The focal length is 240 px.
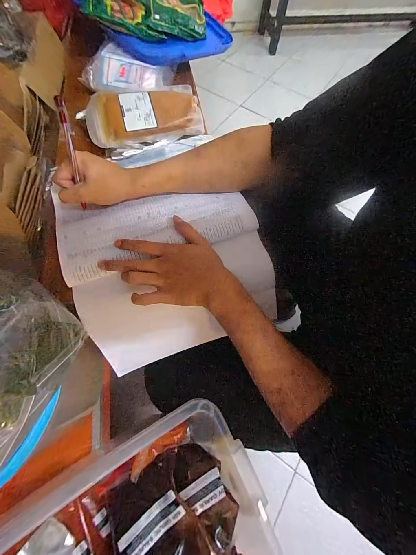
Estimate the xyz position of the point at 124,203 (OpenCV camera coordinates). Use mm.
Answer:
(-134, -124, 372)

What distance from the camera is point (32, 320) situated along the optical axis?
274 mm

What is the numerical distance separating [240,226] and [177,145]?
20.4 cm

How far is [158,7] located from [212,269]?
0.624 m

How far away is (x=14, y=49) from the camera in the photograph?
41.3cm

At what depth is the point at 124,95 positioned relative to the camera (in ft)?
1.377

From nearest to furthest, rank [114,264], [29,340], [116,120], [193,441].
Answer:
[29,340] < [114,264] < [116,120] < [193,441]

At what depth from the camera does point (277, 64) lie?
1.357 meters

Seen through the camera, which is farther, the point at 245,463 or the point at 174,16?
the point at 174,16

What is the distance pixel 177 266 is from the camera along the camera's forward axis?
32.6 centimetres

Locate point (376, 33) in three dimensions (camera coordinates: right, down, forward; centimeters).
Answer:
(109.0, -159.5, 137.0)

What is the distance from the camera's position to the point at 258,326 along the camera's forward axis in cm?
29.5

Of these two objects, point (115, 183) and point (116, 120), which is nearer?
point (115, 183)

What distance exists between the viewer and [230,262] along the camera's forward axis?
0.381 meters

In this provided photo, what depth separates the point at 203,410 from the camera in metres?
0.408

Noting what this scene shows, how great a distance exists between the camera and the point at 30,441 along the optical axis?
28.4 cm

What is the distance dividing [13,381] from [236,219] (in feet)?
1.072

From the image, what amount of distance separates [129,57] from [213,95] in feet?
2.819

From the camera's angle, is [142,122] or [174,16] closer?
[142,122]

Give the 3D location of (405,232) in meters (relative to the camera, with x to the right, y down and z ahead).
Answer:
(0.286, -0.070, 0.337)

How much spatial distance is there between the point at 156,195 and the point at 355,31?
2.016m

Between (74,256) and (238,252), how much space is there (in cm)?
24.4

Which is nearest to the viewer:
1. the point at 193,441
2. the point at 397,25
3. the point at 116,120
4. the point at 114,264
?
the point at 114,264
